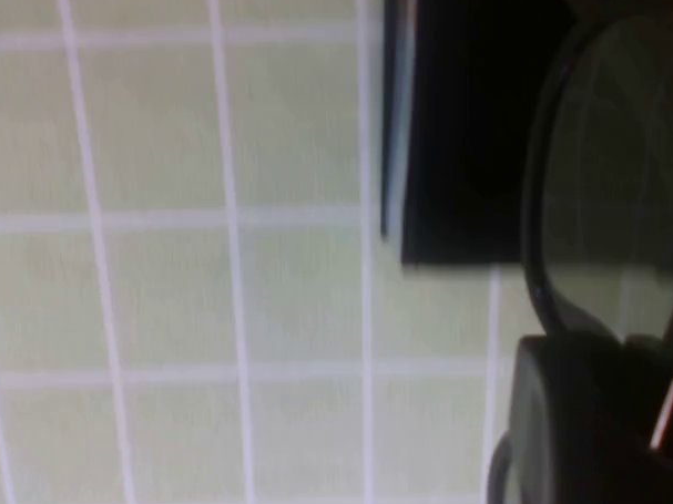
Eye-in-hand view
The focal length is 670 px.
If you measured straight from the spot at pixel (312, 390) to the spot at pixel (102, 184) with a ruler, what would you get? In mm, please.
About 94 mm, straight-line.
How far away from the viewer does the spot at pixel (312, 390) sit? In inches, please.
Depth: 8.9 in.
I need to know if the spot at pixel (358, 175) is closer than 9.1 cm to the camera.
no
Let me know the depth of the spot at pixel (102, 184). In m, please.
The camera is 0.208 m from the spot at pixel (102, 184).
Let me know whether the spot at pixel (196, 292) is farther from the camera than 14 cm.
yes
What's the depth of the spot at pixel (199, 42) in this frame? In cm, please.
Approximately 18.9 cm.
